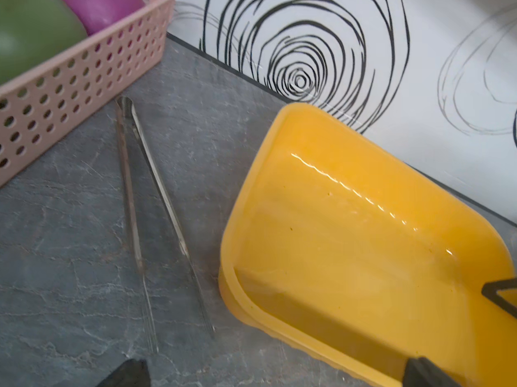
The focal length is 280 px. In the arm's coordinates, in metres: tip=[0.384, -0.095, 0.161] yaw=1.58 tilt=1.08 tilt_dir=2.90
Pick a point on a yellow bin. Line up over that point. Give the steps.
Yellow bin: at (360, 259)
Spot straight below the gripper: (189, 385)
Gap right in the picture ~ 0.187 m
Gap up in the picture ~ 0.128 m
Picture right, in the arm's axes = (cos(yaw), sin(yaw)) = (cos(1.58), sin(1.58)) = (-0.009, 1.000)
Picture up, in the arm's axes = (-sin(yaw), cos(yaw)) = (-1.000, -0.009)
Move = gap right * picture right + gap up * picture up = 0.187 * (-0.009, 1.000) + 0.128 * (-1.000, -0.009) = (-0.130, 0.186) m
Target = tip + move = (0.384, -0.095) + (-0.130, 0.186) = (0.254, 0.091) m
Length of the move = sqrt((-0.130)**2 + 0.186**2) = 0.227 m
Lined up to begin with (within 0.02 m)? 0.227 >= 0.02, so no
